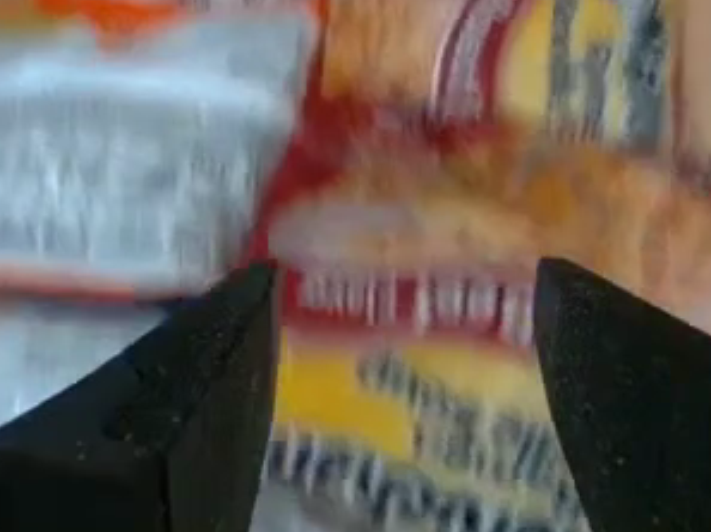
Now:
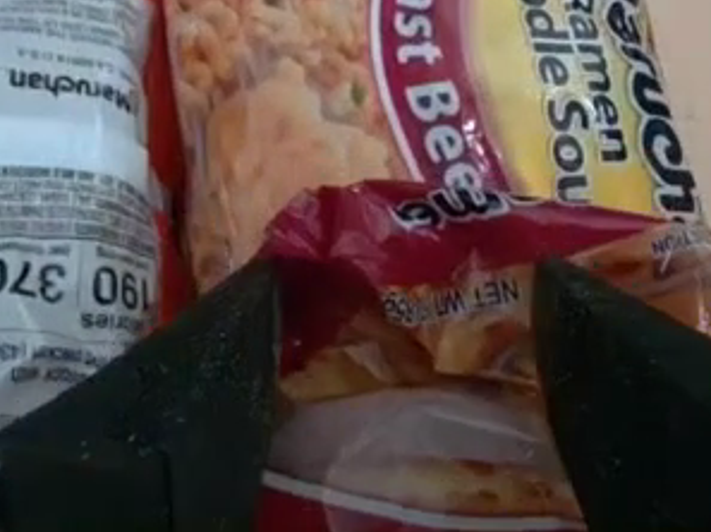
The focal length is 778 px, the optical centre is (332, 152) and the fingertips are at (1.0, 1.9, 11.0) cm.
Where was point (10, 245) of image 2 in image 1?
[208, 149]
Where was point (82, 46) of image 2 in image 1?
[276, 51]
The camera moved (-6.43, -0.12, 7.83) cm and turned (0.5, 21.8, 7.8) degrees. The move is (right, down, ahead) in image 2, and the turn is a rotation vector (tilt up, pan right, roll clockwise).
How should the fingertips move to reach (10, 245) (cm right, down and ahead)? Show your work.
Same point in image 1: (208, 149)
Lens distortion: small
Corrected for the turn = (208, 149) rotated by (-0.5, -21.8, -7.8) degrees = (-130, 198)
Shift in x = -130 - 10 = -140 px
Pixels from centre = -130 - 332 = -462 px
Depth = (focal length * move right - pixels from centre * move ahead) / shift = (778 * (-6.43) - (-462) * 7.83) / (-140) = (-5002.54 - (-3617.46)) / (-140) = -1385.08 / (-140) = 9.9 cm
Right of the camera = (x - centre x) * depth / focal length = (10 - 332) * 9.9 / 778 = -4.1 cm
Down from the camera = (y - centre y) * depth / focal length = (245 - 152) * 9.9 / 778 = 1.2 cm
Offset = (right, down, depth) - fingertips = (-4.1, 1.2, 9.9) - (1.0, 1.9, 11.0) = (-5.1, -0.7, -1.1) cm
If I closed now, would that point be between the fingertips? no
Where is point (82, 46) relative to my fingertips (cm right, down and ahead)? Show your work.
Same point in image 1: (276, 51)
Lens distortion: small
Corrected for the turn = (276, 51) rotated by (-0.5, -21.8, -7.8) degrees = (-60, 78)
Shift in x = -60 - 82 = -142 px
Pixels from centre = -60 - 332 = -392 px
Depth = (focal length * move right - pixels from centre * move ahead) / shift = (778 * (-6.43) - (-392) * 7.83) / (-142) = (-5002.54 - (-3069.36)) / (-142) = -1933.18 / (-142) = 13.6 cm
Right of the camera = (x - centre x) * depth / focal length = (82 - 332) * 13.6 / 778 = -4.4 cm
Down from the camera = (y - centre y) * depth / focal length = (46 - 152) * 13.6 / 778 = -1.9 cm
Offset = (right, down, depth) - fingertips = (-4.4, -1.9, 13.6) - (1.0, 1.9, 11.0) = (-5.4, -3.8, 2.6) cm
If I closed now, would that point be between the fingertips? no
